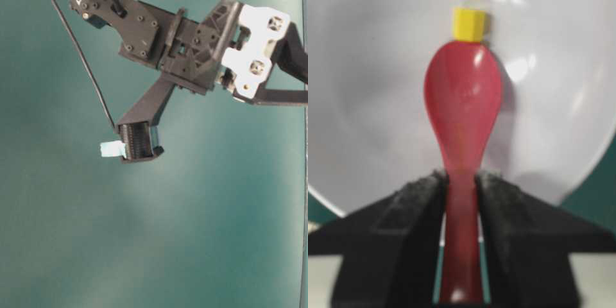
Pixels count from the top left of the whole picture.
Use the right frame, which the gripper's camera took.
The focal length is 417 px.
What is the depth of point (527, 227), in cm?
9.2
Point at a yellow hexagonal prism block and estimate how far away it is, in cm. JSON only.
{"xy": [470, 24], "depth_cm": 18.9}
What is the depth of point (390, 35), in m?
0.20
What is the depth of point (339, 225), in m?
0.09
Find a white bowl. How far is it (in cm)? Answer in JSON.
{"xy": [341, 95], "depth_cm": 19.0}
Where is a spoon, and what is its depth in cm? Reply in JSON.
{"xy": [461, 128], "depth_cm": 17.8}
